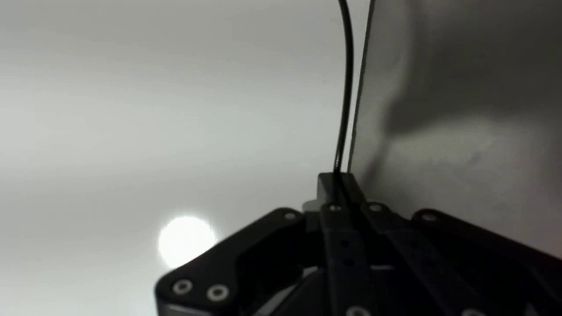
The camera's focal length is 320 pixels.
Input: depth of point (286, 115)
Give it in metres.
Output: 0.241
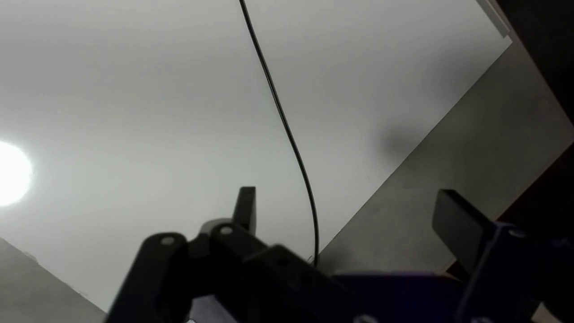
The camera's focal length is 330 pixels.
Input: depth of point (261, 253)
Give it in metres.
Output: 0.095
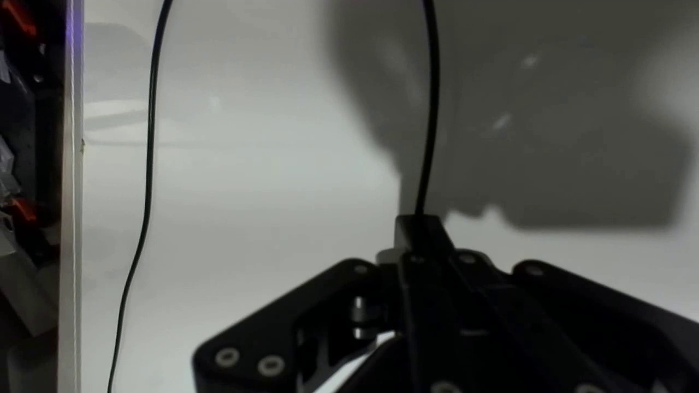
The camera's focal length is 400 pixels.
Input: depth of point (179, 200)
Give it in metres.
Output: 0.288
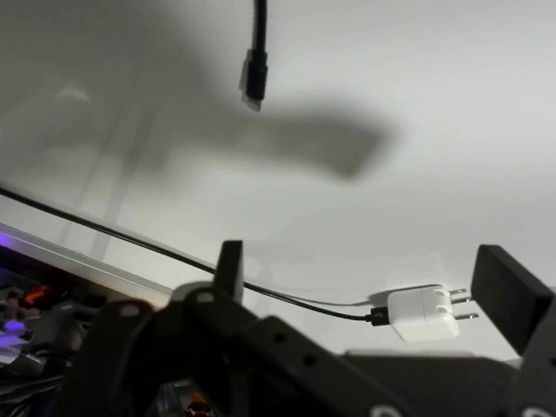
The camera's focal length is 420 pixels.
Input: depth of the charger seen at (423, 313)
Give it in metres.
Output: 0.311
